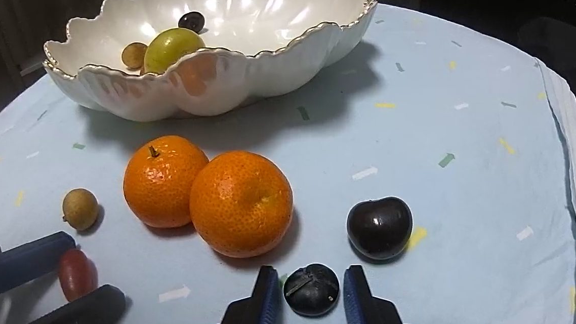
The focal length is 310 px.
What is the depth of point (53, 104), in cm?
22.8
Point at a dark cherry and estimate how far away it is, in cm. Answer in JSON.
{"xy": [379, 228], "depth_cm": 12.3}
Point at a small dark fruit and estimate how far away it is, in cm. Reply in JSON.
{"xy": [311, 289], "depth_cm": 11.3}
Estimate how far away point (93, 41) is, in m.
0.23
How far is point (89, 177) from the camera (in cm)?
16.6
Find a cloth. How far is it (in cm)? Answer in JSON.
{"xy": [483, 146], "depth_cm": 18.3}
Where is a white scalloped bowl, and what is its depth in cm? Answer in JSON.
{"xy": [306, 65], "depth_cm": 16.4}
